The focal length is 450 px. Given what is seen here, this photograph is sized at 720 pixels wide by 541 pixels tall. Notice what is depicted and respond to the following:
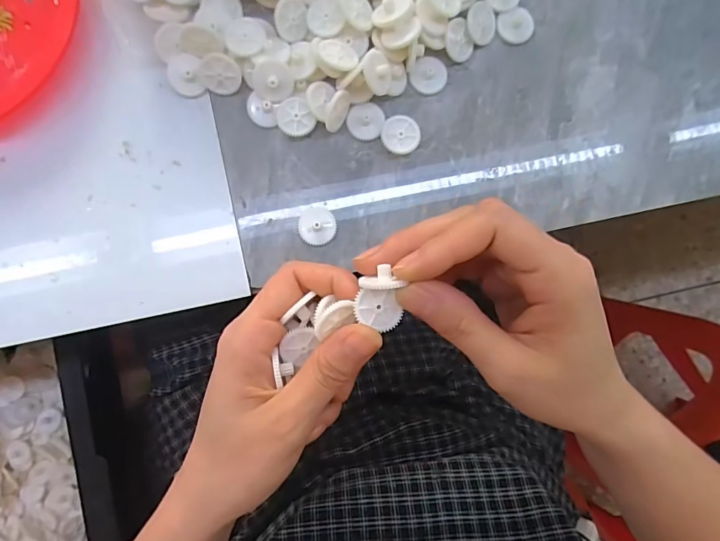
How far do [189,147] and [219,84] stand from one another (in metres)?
0.038

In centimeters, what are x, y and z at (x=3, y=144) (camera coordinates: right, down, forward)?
(-19.4, -6.9, 24.5)

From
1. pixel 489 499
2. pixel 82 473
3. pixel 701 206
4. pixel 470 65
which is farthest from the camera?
pixel 701 206

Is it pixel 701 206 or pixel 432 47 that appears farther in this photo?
pixel 701 206

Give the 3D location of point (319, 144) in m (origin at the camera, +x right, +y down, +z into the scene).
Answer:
(-0.023, -0.072, 0.256)

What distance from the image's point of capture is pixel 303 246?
10.04 inches

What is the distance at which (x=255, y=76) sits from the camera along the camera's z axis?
0.242 metres

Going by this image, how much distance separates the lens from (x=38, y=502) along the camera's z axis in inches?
15.77

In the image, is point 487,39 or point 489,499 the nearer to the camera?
point 487,39

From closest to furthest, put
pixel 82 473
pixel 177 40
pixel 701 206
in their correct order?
1. pixel 177 40
2. pixel 82 473
3. pixel 701 206

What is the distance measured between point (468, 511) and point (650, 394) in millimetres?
1051

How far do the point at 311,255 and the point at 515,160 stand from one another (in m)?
0.132

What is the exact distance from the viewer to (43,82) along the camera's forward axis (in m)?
0.245

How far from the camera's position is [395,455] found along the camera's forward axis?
1.098ft

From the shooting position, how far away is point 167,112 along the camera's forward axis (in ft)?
0.822

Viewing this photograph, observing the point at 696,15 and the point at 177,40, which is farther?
the point at 696,15

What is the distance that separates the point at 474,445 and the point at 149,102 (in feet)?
1.045

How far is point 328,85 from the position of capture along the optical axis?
25.1cm

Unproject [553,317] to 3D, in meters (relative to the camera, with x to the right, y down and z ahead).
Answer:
(0.079, 0.019, 0.184)

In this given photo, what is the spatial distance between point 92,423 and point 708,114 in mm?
467

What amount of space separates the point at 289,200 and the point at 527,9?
0.182 meters

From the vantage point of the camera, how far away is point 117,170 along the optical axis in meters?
0.248

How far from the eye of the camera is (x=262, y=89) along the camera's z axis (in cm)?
24.5
